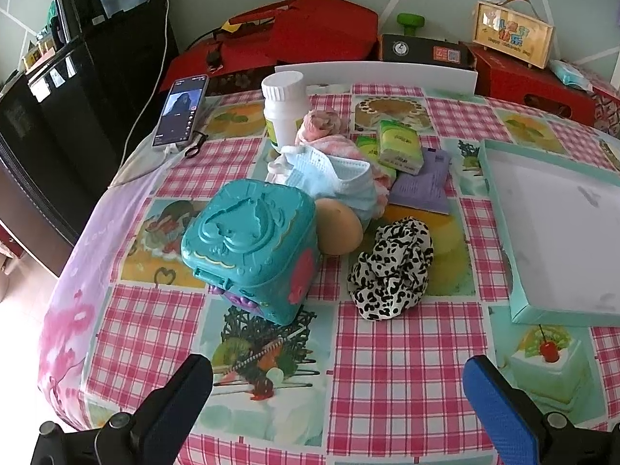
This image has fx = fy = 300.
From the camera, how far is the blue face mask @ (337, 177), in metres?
approx. 0.200 metres
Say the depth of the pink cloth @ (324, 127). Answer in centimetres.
approx. 29.3 centimetres
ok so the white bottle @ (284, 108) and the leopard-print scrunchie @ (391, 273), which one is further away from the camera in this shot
the white bottle
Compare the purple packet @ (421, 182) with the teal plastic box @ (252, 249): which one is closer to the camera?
the teal plastic box
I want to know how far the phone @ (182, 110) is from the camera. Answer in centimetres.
approx. 39.9 centimetres
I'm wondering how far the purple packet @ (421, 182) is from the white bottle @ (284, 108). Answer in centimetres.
approx. 17.3 centimetres
